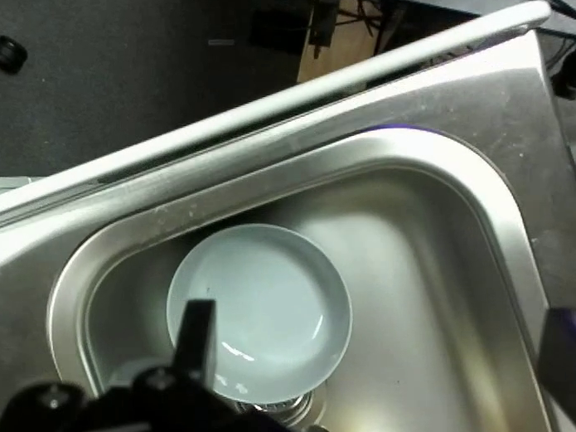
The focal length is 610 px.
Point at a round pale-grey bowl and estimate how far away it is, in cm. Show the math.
Location: (269, 301)
Endpoints: (202, 241), (321, 384)
Apparent span = √((321 − 202)² + (384 − 241)²) = 186 px
Physical span ≈ 18.3 cm
Distance = focal length × physical span ÷ apparent span = 610 × 18.3 ÷ 186 = 60.0 cm
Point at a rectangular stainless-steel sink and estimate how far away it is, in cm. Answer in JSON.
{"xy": [431, 326], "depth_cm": 63.3}
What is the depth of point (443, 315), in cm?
62.5
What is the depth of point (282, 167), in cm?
46.4
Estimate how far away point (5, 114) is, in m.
1.352
